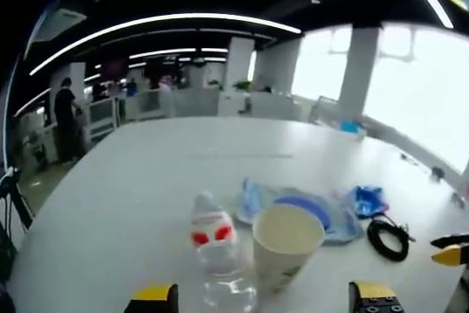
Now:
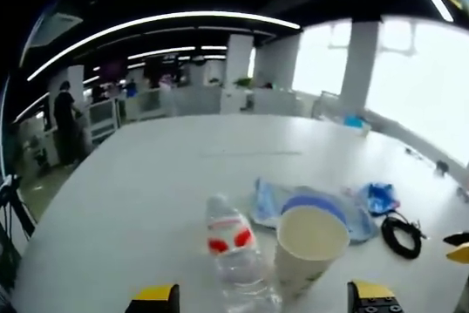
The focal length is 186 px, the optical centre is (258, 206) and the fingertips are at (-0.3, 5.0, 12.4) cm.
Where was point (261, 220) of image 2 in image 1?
[247, 218]
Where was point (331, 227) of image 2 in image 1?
[307, 224]
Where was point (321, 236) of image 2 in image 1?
[296, 233]
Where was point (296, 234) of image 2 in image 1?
[273, 230]
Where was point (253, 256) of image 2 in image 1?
[233, 250]
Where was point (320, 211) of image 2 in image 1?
[298, 209]
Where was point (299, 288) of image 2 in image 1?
[278, 282]
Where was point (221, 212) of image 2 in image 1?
[207, 208]
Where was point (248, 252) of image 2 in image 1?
[229, 246]
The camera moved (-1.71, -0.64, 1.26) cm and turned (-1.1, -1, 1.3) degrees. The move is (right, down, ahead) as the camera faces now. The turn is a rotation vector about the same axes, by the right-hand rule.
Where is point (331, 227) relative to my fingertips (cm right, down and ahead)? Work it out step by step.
Match in image 1: (307, 224)
Lens distortion: too large to triangulate
Depth ~ 17.9 cm
Right of the camera ~ 7.4 cm
Down from the camera ~ 2.1 cm
Offset = (right, down, depth) - fingertips = (7.4, 2.1, 17.9) - (-0.3, 5.0, 12.4) = (7.7, -2.9, 5.5) cm
Between the fingers? no
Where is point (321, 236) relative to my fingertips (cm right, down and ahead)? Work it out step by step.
Match in image 1: (296, 233)
Lens distortion: too large to triangulate
Depth ~ 18.3 cm
Right of the camera ~ 6.5 cm
Down from the camera ~ 3.1 cm
Offset = (right, down, depth) - fingertips = (6.5, 3.1, 18.3) - (-0.3, 5.0, 12.4) = (6.8, -1.9, 5.9) cm
Between the fingers? no
